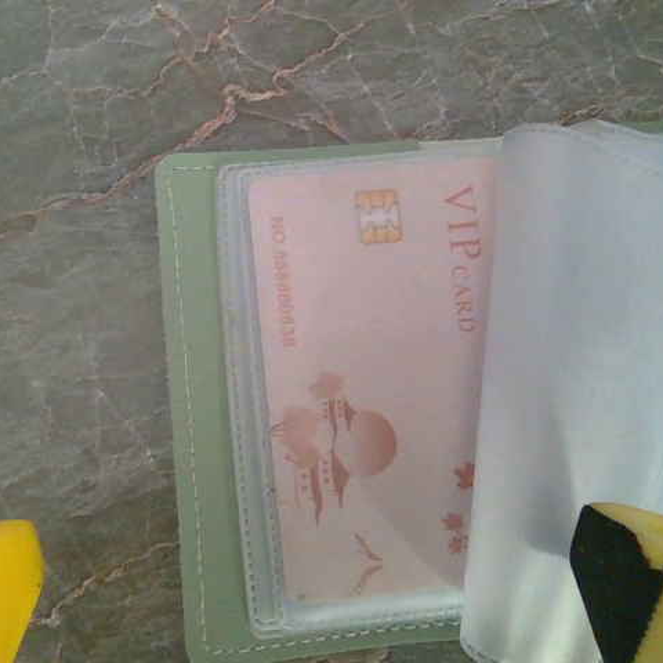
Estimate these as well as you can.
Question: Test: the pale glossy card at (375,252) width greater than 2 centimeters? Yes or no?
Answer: Yes.

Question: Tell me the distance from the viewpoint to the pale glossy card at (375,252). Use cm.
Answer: 11.3 centimeters, roughly.

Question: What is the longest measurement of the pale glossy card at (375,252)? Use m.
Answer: Estimated 0.087 meters.

